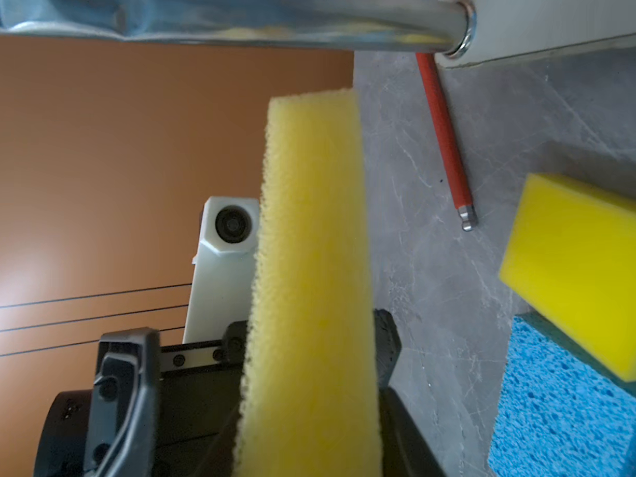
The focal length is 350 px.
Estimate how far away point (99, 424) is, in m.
0.14
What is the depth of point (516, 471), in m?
0.24
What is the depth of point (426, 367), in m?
0.37
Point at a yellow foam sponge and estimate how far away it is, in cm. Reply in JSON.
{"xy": [611, 264], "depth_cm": 16.7}
